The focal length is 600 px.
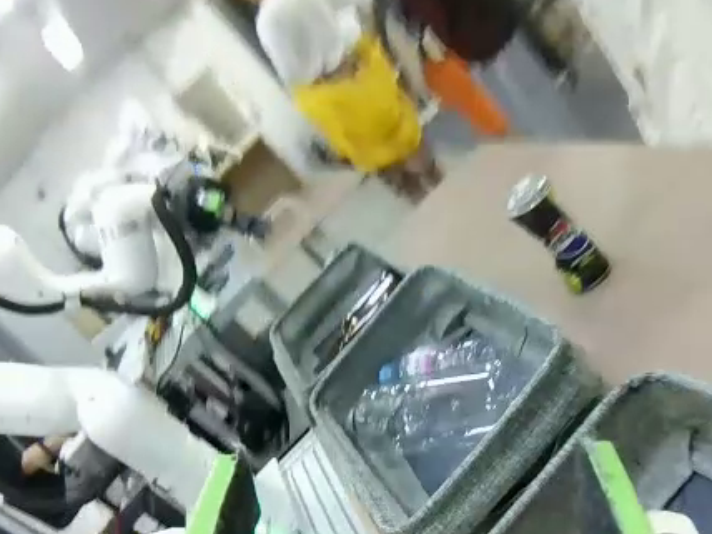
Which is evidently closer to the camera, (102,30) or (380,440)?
(380,440)

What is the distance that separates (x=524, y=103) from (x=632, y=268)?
1601 mm

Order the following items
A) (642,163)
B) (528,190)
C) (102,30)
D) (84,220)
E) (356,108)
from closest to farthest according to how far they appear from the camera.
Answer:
(528,190), (642,163), (84,220), (356,108), (102,30)

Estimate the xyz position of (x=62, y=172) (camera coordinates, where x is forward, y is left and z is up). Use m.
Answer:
(4.895, 2.596, 0.859)

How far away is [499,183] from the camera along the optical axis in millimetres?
984

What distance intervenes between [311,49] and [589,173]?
176.8cm

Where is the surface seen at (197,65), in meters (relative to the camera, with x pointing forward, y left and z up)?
(5.117, 1.433, 1.806)

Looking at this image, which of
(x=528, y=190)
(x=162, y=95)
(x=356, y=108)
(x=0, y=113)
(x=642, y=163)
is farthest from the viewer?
(x=162, y=95)

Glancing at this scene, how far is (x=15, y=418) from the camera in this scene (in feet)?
2.602

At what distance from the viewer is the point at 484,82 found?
2087 mm

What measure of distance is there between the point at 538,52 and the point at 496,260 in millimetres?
1457

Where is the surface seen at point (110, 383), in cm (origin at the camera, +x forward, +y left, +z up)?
(86.0, 37.5, -17.2)

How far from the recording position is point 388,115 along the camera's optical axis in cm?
244.5

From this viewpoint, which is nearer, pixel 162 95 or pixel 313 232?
pixel 313 232

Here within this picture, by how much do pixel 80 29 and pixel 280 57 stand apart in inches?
85.77

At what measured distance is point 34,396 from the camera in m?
0.809

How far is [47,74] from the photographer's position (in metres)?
3.734

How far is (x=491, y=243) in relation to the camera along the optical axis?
0.859m

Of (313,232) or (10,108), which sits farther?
(10,108)

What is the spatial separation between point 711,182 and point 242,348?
1.976 meters

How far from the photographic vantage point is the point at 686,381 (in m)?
0.332

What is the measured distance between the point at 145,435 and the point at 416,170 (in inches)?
76.42

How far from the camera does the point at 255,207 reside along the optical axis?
8.905 ft
